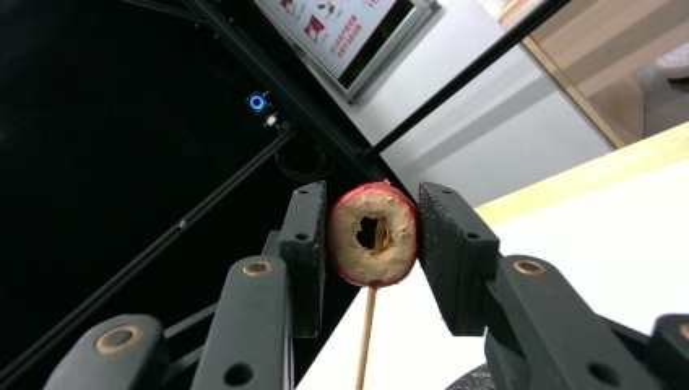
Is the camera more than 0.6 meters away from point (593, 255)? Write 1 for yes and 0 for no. 0
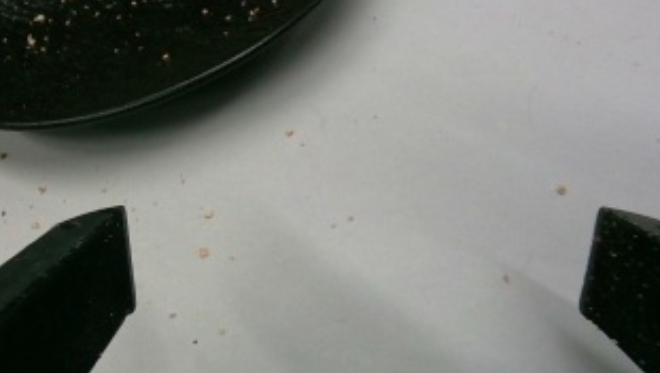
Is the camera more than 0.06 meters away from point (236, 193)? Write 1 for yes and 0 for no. 1
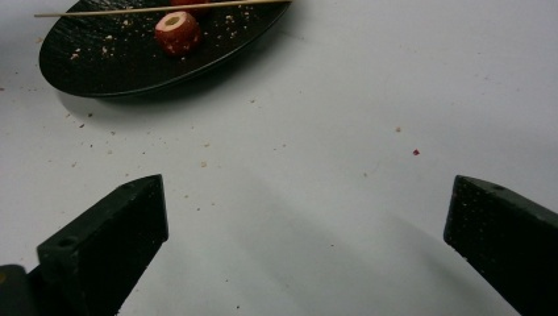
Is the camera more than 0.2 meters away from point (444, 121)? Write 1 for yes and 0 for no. 0
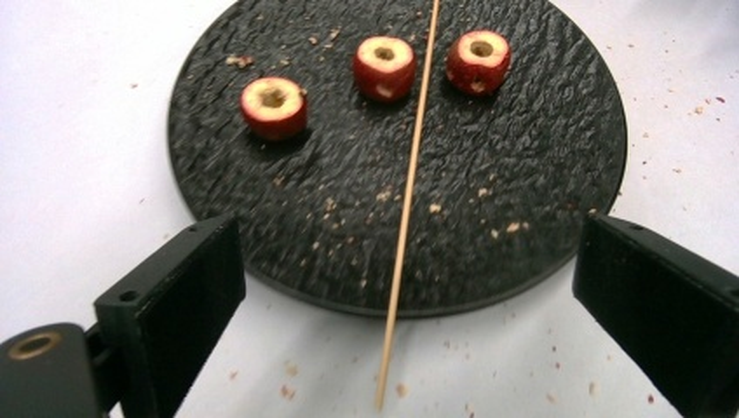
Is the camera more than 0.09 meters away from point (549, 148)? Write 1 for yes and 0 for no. 1
